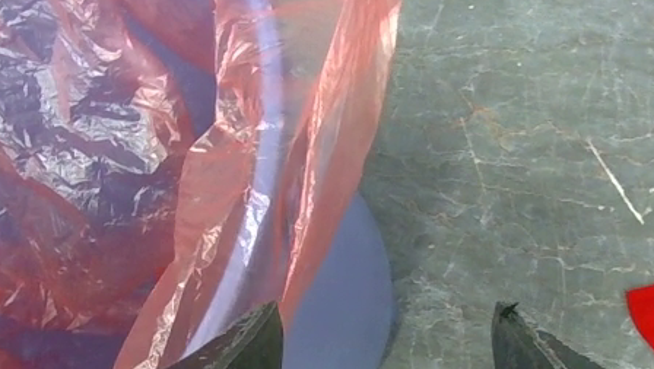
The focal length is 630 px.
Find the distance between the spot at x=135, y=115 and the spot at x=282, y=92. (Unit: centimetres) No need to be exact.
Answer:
The real-world distance between the spot at x=135, y=115 and the spot at x=282, y=92 is approximately 12 centimetres.
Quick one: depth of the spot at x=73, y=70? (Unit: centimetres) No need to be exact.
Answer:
The spot at x=73, y=70 lies at roughly 27 centimetres from the camera.
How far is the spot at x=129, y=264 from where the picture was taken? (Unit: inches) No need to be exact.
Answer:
From the viewpoint of this photo, the spot at x=129, y=264 is 12 inches away.
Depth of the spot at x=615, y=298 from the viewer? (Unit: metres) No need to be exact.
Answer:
From the viewpoint of this photo, the spot at x=615, y=298 is 0.37 metres away.
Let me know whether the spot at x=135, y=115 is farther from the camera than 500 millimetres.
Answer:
Nope.
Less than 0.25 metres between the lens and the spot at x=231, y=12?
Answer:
Yep.
